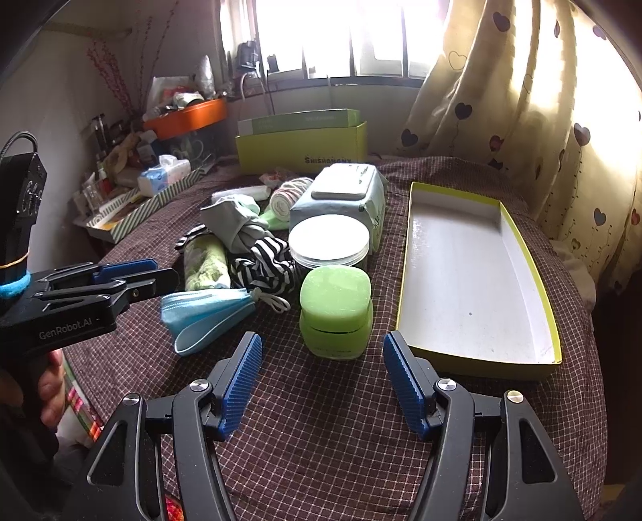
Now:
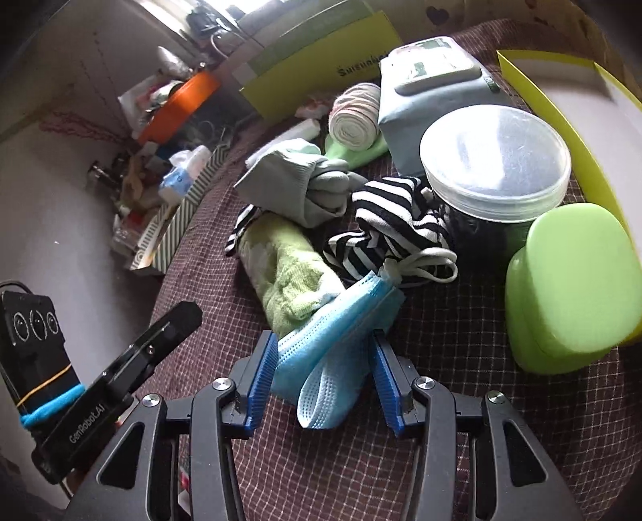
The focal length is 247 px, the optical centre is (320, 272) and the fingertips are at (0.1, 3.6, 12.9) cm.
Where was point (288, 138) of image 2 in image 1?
[245, 193]
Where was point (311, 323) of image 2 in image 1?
[204, 293]
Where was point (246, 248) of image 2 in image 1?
[190, 248]
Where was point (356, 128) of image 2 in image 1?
[285, 206]
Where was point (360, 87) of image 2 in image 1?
[302, 180]
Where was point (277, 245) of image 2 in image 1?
[208, 253]
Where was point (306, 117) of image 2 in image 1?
[264, 183]
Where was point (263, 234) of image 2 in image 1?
[204, 245]
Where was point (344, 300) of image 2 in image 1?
[225, 293]
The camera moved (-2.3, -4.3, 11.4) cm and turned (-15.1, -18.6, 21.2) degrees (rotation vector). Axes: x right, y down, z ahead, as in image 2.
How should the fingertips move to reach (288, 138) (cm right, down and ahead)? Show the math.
Match in image 1: (245, 193)
Lens distortion: too large to triangulate
Depth by eye ≈ 25.7 cm
Right of the camera ≈ -3.8 cm
Down from the camera ≈ -15.7 cm
From the fingertips = (right, down, depth) - fingertips = (-3.8, -15.7, 25.7) - (0.1, 3.6, 12.9) = (-3.9, -19.3, 12.8) cm
Would the fingertips close on that exact spot? no
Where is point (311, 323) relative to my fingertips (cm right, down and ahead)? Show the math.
Match in image 1: (204, 293)
Lens distortion: too large to triangulate
Depth by eye ≈ 11.6 cm
Right of the camera = (x - centre x) · depth / focal length = (311 - 320) · 11.6 / 247 = -0.4 cm
Down from the camera = (y - centre y) · depth / focal length = (323 - 272) · 11.6 / 247 = 2.4 cm
From the fingertips = (right, down, depth) - fingertips = (-0.4, 2.4, 11.6) - (0.1, 3.6, 12.9) = (-0.5, -1.2, -1.3) cm
Would the fingertips close on that exact spot? maybe
